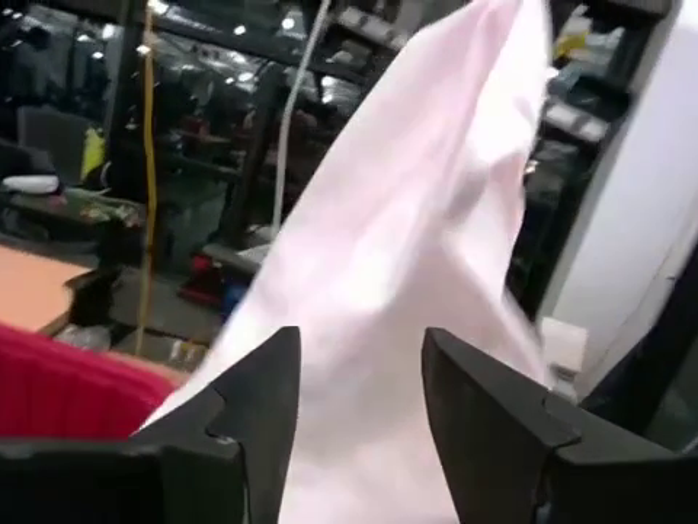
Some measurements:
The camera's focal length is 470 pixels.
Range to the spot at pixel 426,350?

around 10.3 cm

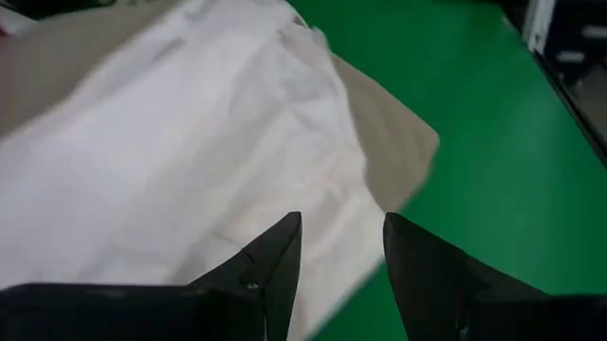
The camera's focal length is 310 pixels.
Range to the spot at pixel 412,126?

around 28.6 cm

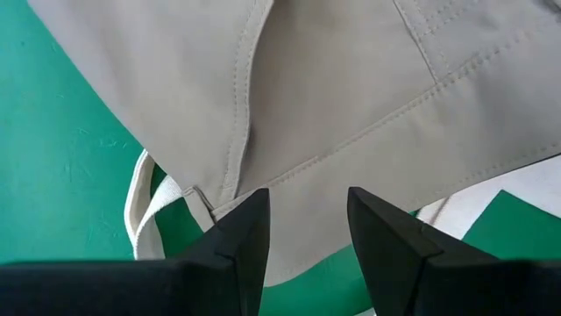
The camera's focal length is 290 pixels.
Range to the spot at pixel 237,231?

around 6.9 cm

